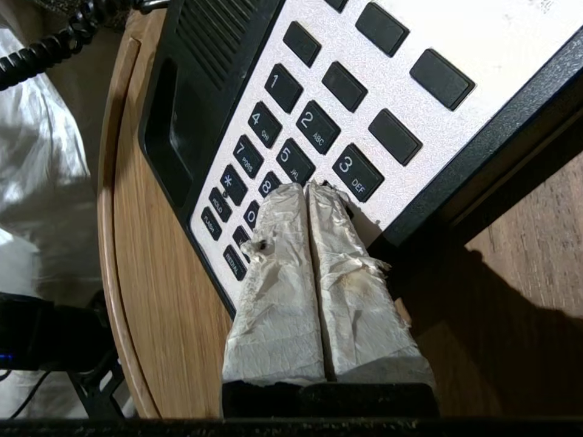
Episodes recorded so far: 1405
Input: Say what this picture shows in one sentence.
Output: A gripper with two tape-wrapped fingers is held over the keypad of a black and silver desk telephone on a wooden table.
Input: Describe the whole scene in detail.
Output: A desk telephone with a silvery faceplate and black buttons sits at an angle on a round-edged wooden table. Two gripper fingers wrapped in worn, pale tape reach over its number pad from the bottom of the view. A coiled black cord is at the upper left, with shiny pale material and some dark equipment beyond the table's edge.
Input: Tell me the distance between the camera and the keys at (317, 128). Reply in plain English.
Output: From the viewpoint of this photo, the keys at (317, 128) are 5.0 inches away.
Input: Estimate the camera's range to point (566, 29). Reply in plain English.
Output: The distance between the lens and point (566, 29) is 3.1 inches.
Input: Kindly provide the distance between point (563, 46) and the keys at (317, 128). Reply in plain English.
Output: The straight-line distance between point (563, 46) and the keys at (317, 128) is 2.6 inches.
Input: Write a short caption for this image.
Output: Taped gripper over a telephone keypad
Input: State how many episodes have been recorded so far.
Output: 1405 episodes
